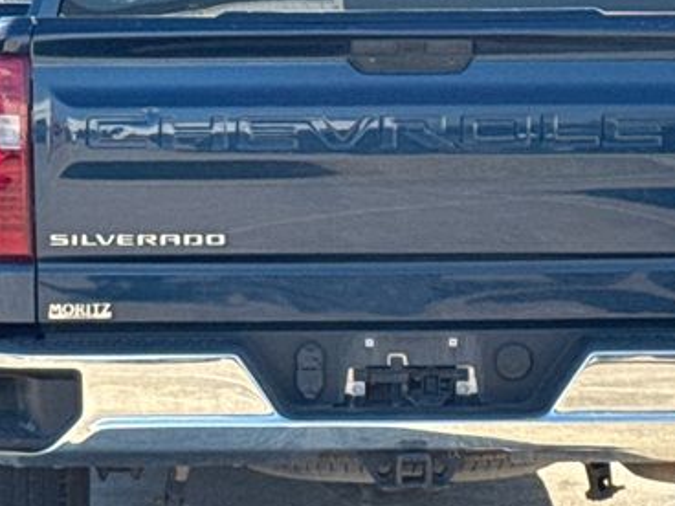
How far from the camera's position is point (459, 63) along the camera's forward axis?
210 inches

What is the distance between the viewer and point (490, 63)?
17.4 ft

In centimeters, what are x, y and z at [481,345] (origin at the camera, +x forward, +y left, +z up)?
(536, -33, -21)

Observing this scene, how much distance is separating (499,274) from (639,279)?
0.32 meters

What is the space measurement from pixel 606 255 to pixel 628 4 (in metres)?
1.51

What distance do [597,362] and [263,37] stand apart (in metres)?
1.05

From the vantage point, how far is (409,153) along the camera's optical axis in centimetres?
529

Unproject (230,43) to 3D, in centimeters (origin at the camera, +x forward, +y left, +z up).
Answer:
(528, 24, 47)

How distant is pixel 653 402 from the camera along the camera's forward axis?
5.34 metres

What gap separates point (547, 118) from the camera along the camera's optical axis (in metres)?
5.29

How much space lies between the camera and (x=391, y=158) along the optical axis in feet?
17.4

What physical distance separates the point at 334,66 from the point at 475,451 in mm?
936

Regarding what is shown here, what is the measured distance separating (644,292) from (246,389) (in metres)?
0.93

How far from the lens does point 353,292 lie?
531 cm

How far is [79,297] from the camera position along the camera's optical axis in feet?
17.4

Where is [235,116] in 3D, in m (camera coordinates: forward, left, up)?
(5.27, 0.23, 0.31)

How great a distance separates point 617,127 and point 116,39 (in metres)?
1.14

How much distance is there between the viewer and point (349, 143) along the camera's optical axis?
17.3 ft
